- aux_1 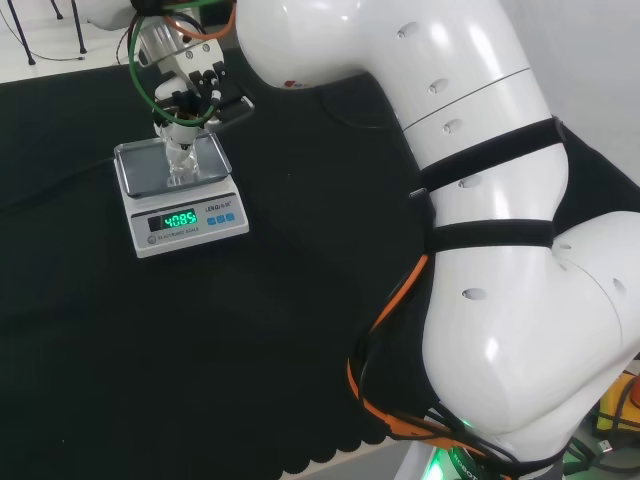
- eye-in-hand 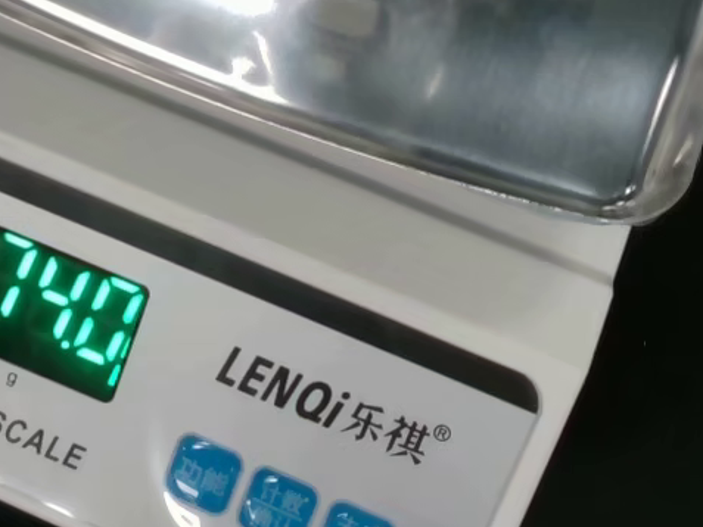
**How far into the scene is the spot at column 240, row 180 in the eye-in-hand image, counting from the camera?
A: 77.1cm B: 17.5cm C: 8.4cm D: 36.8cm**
B

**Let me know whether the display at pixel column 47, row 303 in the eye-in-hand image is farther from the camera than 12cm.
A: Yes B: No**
A

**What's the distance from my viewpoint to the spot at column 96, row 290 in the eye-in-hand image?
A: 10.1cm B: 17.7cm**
B

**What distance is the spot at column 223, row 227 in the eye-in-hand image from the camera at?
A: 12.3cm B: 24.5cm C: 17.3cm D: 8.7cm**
C

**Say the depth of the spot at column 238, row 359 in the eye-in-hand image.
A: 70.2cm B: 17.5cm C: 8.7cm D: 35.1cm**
B

